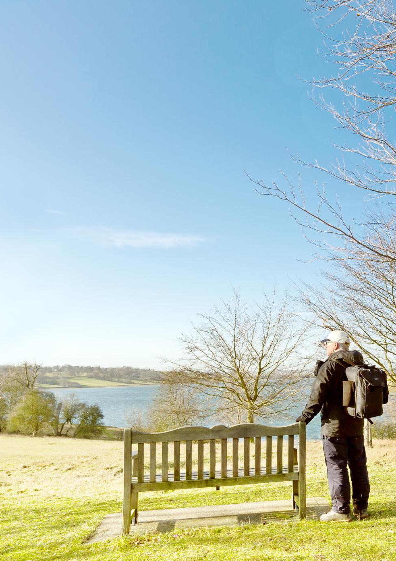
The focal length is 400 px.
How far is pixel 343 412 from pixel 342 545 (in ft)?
3.91

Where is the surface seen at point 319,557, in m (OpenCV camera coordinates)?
(0.92, 2.11, 3.00)

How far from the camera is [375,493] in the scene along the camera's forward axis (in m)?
5.46

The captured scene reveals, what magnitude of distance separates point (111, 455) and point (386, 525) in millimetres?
16698

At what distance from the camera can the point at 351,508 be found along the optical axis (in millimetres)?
4204

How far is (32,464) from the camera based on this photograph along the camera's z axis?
650 inches

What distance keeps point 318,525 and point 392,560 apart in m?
1.01

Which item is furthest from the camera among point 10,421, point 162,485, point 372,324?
point 10,421

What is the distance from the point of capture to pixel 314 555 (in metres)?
3.05

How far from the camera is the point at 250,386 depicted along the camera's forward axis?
47.8 feet

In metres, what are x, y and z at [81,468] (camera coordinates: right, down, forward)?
(-4.03, 6.52, 13.62)

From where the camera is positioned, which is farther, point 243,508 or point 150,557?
point 243,508

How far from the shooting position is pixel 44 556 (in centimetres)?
351

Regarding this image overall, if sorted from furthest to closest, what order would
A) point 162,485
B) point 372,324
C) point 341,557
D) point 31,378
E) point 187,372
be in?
point 31,378 > point 187,372 > point 372,324 > point 162,485 > point 341,557

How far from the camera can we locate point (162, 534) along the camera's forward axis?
3696 millimetres

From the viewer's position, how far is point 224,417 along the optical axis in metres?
16.1

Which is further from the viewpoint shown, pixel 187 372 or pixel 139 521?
pixel 187 372

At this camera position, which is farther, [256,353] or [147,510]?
[256,353]

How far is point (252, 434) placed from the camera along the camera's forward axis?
4.11 meters

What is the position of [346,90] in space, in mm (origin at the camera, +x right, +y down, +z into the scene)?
(1447, -1843, 3884)

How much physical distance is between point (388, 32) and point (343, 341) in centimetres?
289

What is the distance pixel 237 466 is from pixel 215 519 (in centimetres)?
59

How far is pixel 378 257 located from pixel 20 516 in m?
5.91
